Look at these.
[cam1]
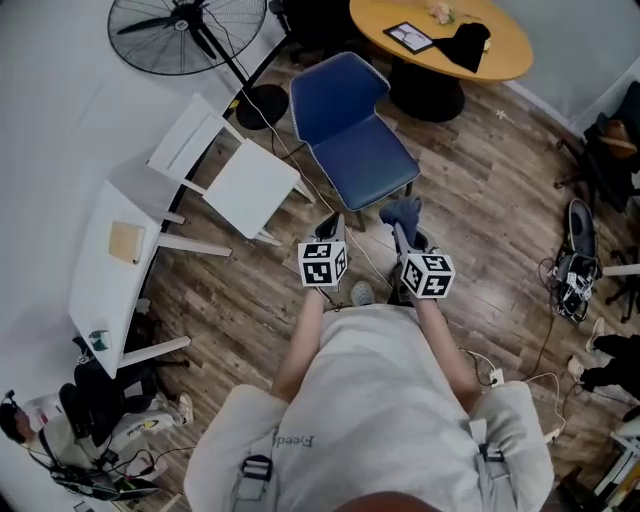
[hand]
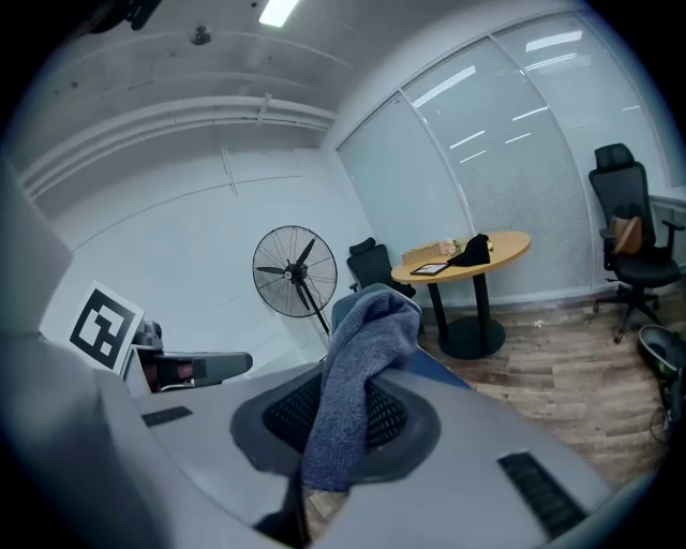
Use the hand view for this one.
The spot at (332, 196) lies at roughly 196cm from the camera.
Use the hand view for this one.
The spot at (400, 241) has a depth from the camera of 178cm.
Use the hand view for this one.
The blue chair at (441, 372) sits 56cm from the camera.
